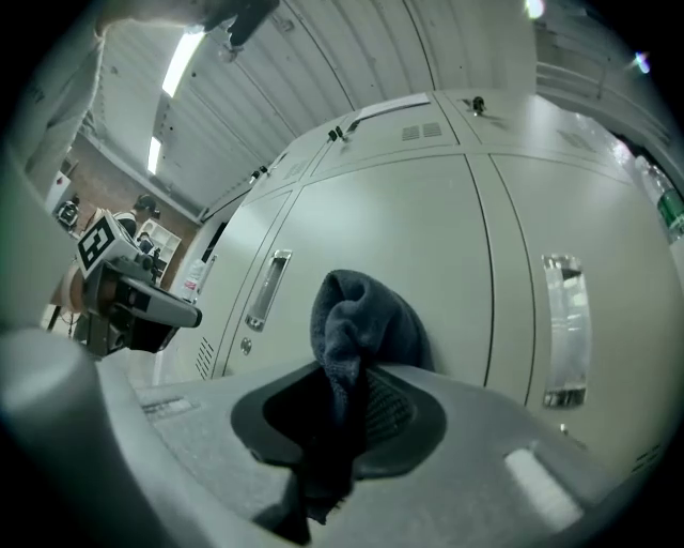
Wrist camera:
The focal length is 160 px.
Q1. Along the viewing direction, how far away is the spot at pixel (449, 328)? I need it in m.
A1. ~0.09 meters

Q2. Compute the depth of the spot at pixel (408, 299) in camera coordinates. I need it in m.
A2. ~0.12 meters

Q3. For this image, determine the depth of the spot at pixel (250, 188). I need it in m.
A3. ~2.25 meters

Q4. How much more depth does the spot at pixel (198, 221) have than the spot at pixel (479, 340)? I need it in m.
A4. ~3.43 meters

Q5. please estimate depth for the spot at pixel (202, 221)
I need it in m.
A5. ~3.60 meters

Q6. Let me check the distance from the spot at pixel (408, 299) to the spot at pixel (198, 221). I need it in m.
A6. ~5.52 meters

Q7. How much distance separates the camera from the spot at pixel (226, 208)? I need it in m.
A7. ~2.87 meters

